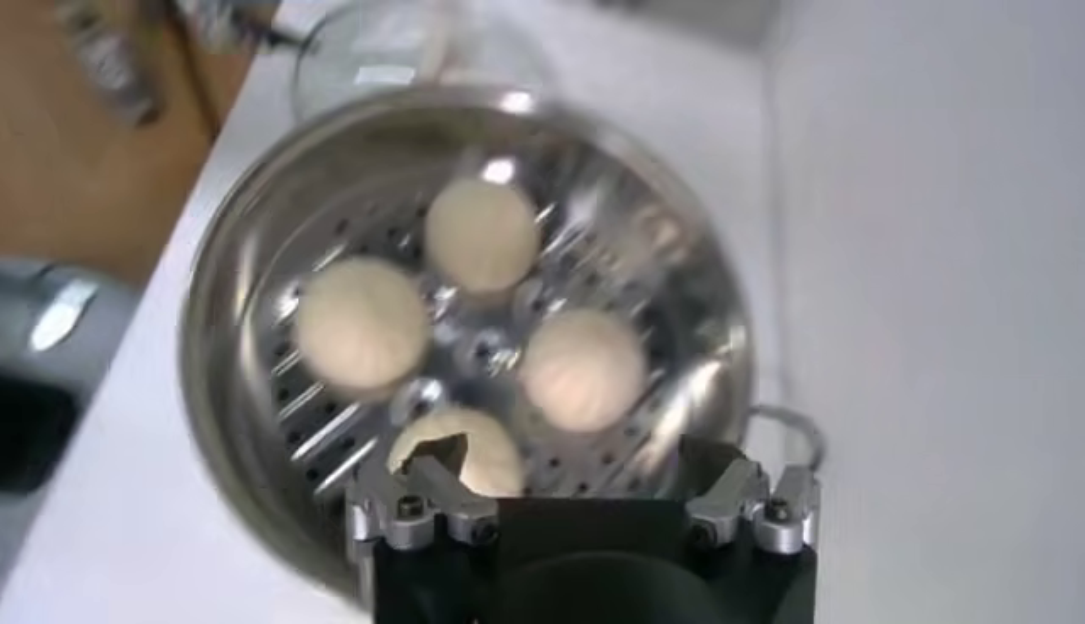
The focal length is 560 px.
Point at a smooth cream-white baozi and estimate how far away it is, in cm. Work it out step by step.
Pixel: (585, 365)
Edge pixels: (524, 356), (642, 386)
Size in pixels = √((642 - 524)² + (386 - 356)²) = 122 px
Real size ≈ 7.6 cm
Distance = focal length × real size / size in pixels = 560 × 7.6 / 122 = 34.9 cm
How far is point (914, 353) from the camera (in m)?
0.426
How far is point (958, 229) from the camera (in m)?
0.408
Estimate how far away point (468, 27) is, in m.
0.651
